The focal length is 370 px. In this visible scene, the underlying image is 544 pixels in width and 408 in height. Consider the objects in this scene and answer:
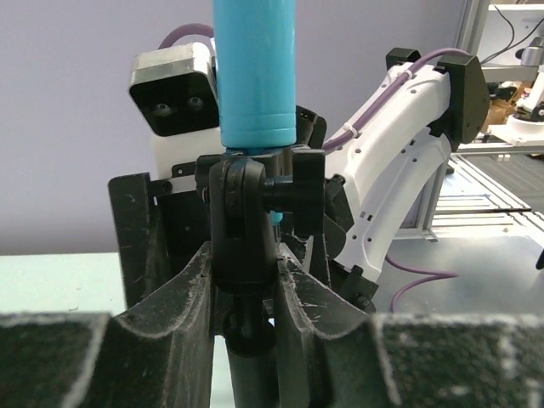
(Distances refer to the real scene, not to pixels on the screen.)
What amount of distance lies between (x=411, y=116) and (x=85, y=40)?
0.532 meters

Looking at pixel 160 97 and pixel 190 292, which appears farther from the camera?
pixel 160 97

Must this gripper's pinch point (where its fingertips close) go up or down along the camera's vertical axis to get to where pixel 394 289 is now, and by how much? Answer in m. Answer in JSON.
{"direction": "down", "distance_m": 0.128}

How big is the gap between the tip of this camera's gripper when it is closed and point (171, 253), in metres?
0.076

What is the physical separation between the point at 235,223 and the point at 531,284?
72.5 cm

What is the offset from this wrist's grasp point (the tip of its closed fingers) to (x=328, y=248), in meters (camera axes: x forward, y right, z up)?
(0.169, 0.058, -0.019)

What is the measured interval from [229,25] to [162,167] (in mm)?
105

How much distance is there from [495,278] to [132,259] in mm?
685

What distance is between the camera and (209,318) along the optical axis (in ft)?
0.325

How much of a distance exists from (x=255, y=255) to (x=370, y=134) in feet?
0.911

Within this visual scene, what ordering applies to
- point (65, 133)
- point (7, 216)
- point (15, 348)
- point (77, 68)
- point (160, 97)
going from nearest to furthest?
point (15, 348), point (160, 97), point (77, 68), point (65, 133), point (7, 216)

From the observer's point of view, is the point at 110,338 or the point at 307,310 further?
the point at 307,310

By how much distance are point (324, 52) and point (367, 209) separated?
12.91 inches

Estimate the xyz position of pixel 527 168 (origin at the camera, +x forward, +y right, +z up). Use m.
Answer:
(3.046, 2.056, 0.285)

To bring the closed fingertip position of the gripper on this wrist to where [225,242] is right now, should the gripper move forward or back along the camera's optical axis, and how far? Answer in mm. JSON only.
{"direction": "back", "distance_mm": 32}

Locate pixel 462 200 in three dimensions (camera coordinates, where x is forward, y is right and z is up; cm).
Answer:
(92.3, 46.8, 0.9)

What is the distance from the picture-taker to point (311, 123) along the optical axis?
27.1cm

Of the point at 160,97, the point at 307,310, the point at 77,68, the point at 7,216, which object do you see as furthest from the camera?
the point at 7,216

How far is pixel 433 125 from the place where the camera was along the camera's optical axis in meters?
0.428

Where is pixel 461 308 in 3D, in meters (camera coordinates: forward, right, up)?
(0.604, 0.305, -0.169)

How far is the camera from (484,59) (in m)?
0.841

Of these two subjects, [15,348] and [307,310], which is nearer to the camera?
[15,348]

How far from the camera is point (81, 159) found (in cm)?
68.7

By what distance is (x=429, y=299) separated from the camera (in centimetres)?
62.0

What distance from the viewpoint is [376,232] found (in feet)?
1.451

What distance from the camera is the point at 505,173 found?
2937mm

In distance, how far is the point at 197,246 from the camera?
207mm
